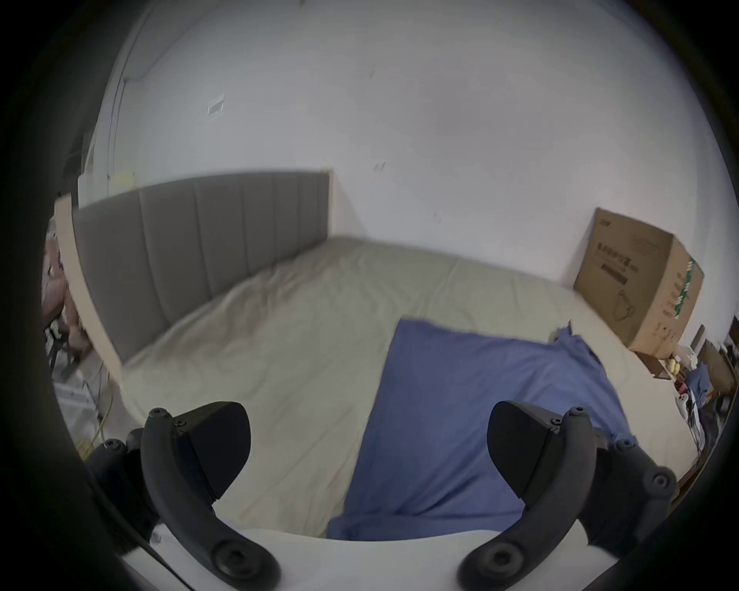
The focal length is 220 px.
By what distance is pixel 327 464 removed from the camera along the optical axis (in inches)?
9.17

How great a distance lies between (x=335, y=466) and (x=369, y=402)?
0.121 m

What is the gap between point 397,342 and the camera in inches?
18.31

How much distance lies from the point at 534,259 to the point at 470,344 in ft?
2.938

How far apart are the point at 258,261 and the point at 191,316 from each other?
0.312 m

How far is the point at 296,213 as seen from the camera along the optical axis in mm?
850

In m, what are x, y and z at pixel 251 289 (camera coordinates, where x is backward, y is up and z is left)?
(-0.621, 0.021, 0.370)

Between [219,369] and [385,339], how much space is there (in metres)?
0.353

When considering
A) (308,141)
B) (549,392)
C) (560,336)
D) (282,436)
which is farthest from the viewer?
(308,141)

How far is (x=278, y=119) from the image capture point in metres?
0.989

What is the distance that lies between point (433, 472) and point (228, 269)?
70.8 centimetres

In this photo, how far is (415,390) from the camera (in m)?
0.356

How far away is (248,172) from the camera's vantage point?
559 millimetres

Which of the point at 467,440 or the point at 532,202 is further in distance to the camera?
the point at 532,202

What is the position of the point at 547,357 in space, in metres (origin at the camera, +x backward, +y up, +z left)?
(-0.413, -0.152, -0.442)

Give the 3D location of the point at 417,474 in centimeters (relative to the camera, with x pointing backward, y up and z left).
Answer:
(-22.4, -23.9, -6.3)

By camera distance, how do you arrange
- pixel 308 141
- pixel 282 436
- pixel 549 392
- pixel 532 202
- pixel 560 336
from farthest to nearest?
pixel 308 141 > pixel 532 202 > pixel 560 336 > pixel 549 392 > pixel 282 436

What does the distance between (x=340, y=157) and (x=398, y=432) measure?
1.243 metres

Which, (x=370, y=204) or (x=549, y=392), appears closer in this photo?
(x=549, y=392)

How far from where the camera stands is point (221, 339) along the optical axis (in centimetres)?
41.5

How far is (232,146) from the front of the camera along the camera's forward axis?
1.141m

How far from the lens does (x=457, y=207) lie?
3.282 feet
